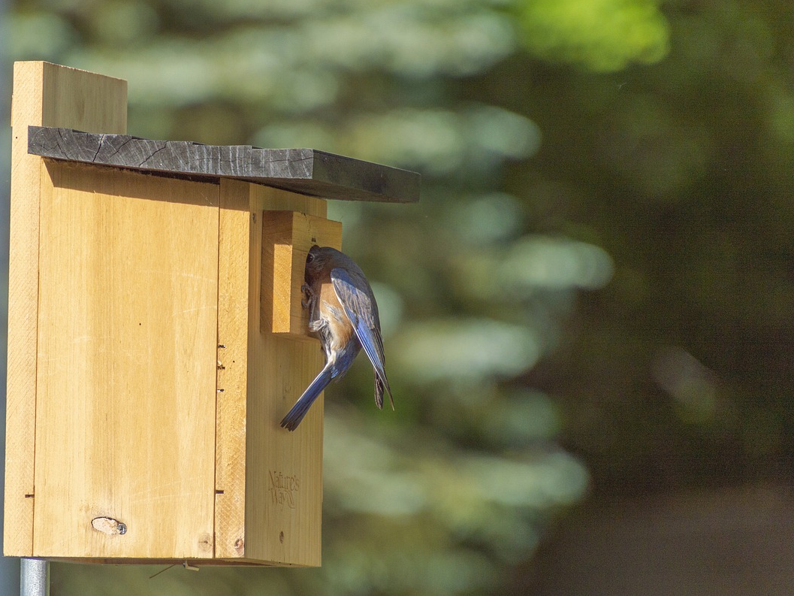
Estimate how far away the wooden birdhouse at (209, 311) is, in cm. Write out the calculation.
Edge pixels: (121, 79), (121, 562)
Physical size ≈ 29.0 cm
Size in pixels = 562 − 79 = 483 px
Focal length ≈ 15100 px
Depth = focal length × physical size / size in pixels = 15100 × 29.0 / 483 = 906.6 cm
